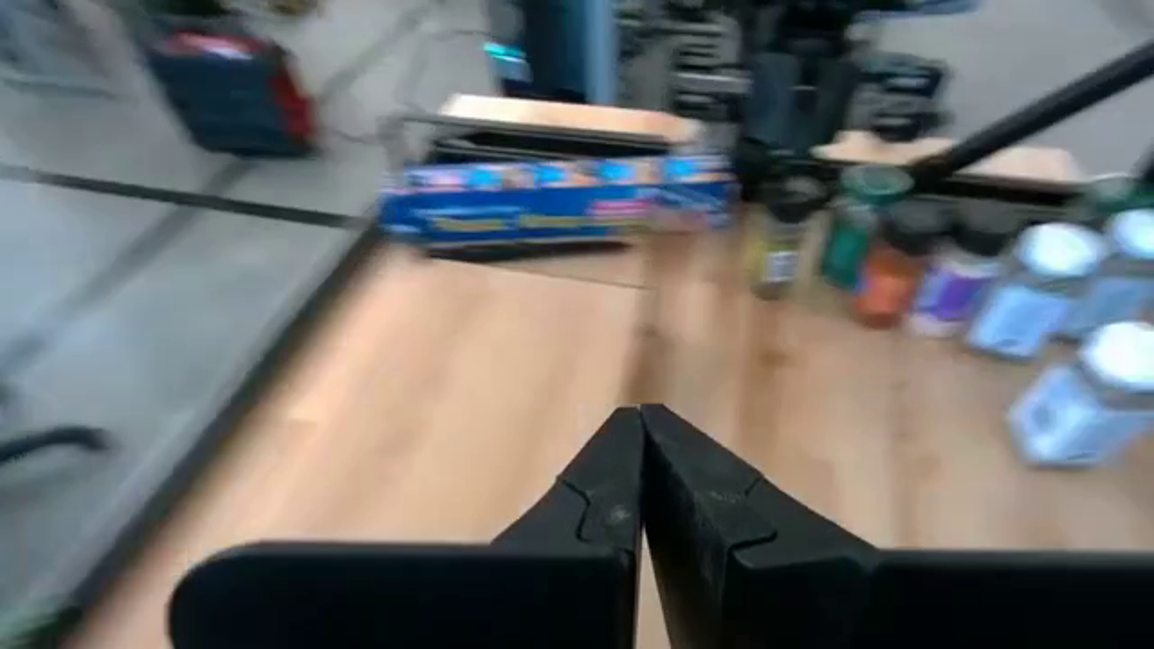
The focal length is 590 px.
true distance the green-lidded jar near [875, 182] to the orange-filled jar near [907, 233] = 60 mm
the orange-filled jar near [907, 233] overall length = 104 mm
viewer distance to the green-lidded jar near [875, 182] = 473 mm
